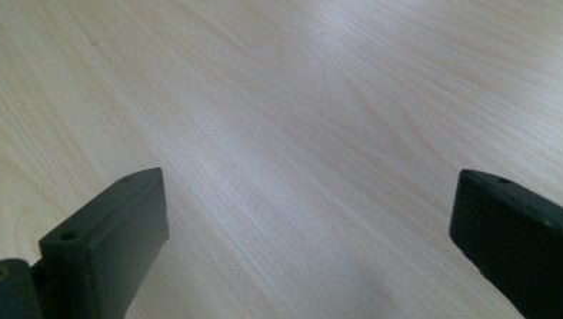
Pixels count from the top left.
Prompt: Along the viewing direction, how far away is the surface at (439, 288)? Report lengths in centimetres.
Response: 13.6

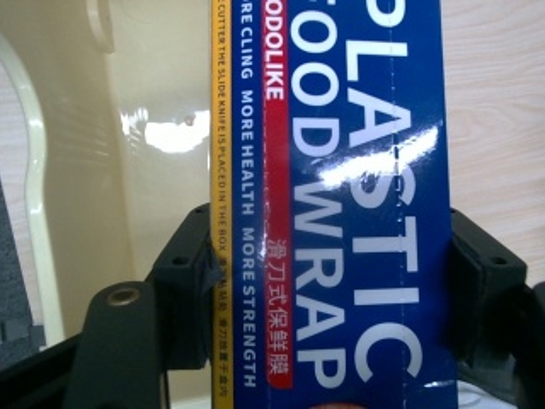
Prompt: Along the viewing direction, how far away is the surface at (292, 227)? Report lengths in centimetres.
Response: 8.2

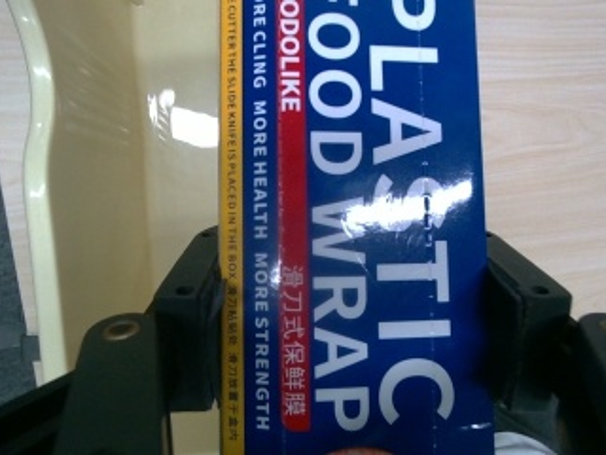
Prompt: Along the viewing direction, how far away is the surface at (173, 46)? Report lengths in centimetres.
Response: 31.1

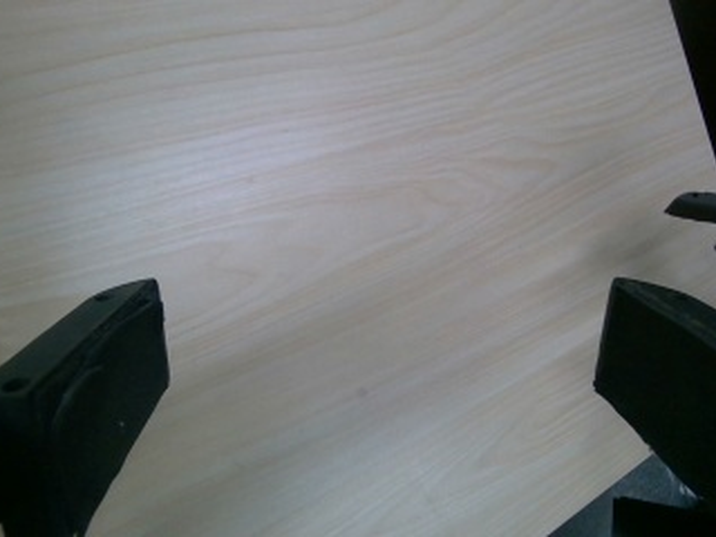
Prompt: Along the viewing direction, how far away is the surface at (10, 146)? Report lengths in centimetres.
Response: 22.1

